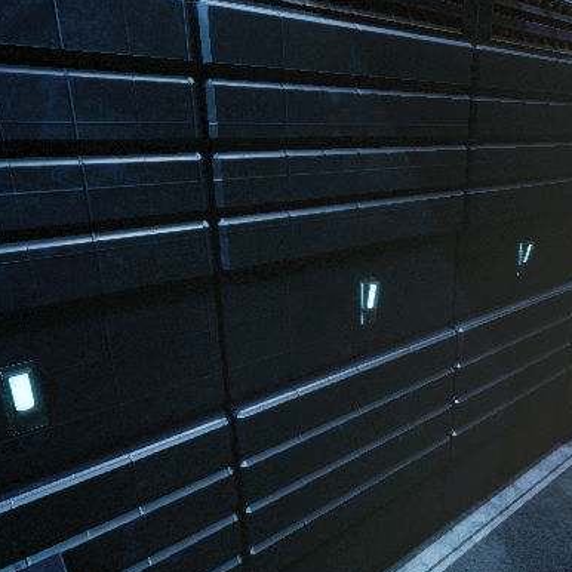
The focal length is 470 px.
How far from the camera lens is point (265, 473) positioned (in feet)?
27.2

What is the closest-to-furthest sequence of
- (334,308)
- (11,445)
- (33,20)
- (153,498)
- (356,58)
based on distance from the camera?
1. (33,20)
2. (11,445)
3. (153,498)
4. (356,58)
5. (334,308)

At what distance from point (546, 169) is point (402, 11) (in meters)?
5.62

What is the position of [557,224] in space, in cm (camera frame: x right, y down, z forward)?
(767, -170, 1315)

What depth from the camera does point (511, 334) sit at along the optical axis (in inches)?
488

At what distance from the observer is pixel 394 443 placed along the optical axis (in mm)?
10320

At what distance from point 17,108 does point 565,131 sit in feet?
40.1

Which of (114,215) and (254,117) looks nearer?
(114,215)

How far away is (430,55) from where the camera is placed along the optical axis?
8782mm

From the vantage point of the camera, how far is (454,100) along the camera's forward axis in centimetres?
937

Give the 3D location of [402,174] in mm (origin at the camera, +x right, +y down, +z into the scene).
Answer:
(2200, -2074, 8913)

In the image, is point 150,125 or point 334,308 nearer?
point 150,125

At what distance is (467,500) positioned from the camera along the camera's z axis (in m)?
13.1

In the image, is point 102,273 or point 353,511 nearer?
point 102,273

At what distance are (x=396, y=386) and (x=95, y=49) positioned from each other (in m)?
7.93

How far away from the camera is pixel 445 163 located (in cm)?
957

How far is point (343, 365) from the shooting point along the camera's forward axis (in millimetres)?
9384

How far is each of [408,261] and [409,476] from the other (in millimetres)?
5128

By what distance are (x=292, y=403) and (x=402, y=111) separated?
560cm

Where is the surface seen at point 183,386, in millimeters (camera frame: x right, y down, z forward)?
(-1570, 1558, 7303)

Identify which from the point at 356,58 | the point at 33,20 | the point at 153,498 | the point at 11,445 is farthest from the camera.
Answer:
the point at 356,58

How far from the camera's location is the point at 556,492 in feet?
45.0

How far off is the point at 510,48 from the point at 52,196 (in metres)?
10.3
